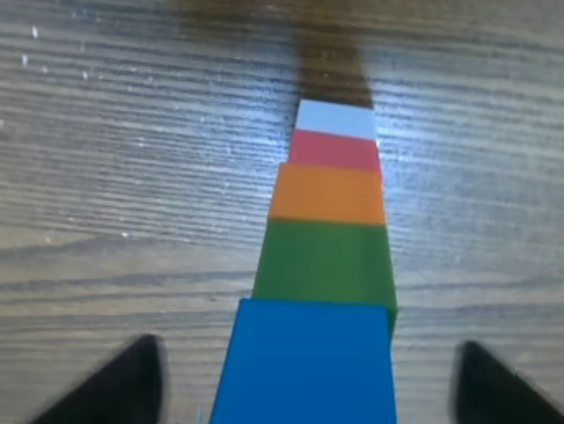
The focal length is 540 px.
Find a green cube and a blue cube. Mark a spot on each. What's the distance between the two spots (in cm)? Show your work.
Green cube: at (326, 265), depth ≈ 10.3 cm
Blue cube: at (304, 408), depth ≈ 7.6 cm
Offset in the image plane ≈ 1.8 cm
Depth offset = 10.3 - 7.6 = 2.7 cm
Straight-line distance = √(offset in the image plane² + depth offset²) = √(1.8² + 2.7²) = 3.2 cm
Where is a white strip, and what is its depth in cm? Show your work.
Pixel: (336, 119)
Edges: (299, 114), (375, 125)
Size in the image = √((375 - 299)² + (125 - 114)²) = 77 px
Real size ≈ 2.5 cm
Distance = focal length · real size / size in the image = 540 · 2.5 / 77 = 17.5 cm
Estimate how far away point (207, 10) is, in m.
0.169
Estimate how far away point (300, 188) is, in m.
0.126
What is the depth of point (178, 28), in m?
0.172
